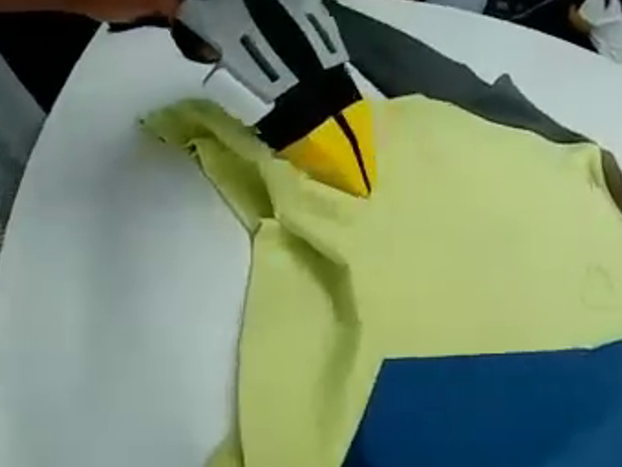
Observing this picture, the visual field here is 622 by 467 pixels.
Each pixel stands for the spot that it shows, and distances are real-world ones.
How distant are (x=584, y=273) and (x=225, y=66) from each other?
0.229 meters

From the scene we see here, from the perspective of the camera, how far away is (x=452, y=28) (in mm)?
484

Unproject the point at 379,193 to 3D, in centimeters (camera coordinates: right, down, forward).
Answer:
(3.9, -2.4, 22.2)

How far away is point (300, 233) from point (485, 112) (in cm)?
22.3

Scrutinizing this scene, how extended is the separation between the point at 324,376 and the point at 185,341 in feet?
0.205

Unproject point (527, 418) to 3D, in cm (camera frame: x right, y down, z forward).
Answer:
(9.5, 8.0, 13.7)

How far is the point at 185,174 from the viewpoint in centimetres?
22.6

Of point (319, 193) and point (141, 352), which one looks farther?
point (319, 193)

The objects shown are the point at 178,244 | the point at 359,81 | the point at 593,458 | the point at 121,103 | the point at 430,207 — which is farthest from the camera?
the point at 359,81

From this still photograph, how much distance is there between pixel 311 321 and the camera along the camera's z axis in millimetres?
167

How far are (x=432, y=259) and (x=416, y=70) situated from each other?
0.772 feet

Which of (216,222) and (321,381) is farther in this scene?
(216,222)

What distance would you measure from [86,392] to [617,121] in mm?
615

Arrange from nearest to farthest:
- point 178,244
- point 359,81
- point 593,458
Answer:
point 593,458 → point 178,244 → point 359,81

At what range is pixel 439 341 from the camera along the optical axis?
6.42 inches

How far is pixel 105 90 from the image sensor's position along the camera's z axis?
29.9 cm

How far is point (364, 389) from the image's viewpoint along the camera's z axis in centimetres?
14.7

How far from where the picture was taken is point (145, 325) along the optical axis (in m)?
0.161

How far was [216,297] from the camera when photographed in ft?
0.568

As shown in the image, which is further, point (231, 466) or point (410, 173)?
point (410, 173)

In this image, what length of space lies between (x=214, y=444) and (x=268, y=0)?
19.6 centimetres

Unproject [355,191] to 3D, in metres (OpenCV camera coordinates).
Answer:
(0.023, -0.022, 0.199)

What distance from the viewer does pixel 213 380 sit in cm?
14.8
